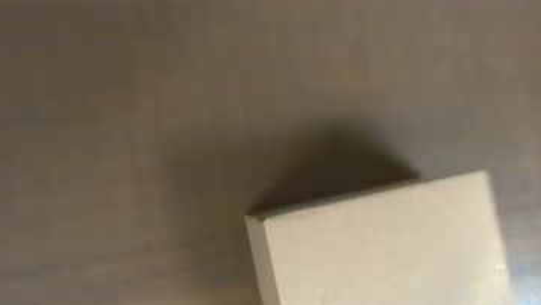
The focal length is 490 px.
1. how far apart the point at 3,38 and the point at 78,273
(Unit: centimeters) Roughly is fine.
My estimate is 21 cm.
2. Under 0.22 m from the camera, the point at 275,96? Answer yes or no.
no
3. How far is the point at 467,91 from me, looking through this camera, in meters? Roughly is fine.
Maybe 0.52 m.
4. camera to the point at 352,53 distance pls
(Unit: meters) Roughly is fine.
The camera is 0.50 m from the point at 352,53.
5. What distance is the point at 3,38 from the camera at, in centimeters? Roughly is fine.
44 cm or so.
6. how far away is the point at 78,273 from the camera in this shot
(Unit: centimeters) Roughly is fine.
Maybe 43 cm.
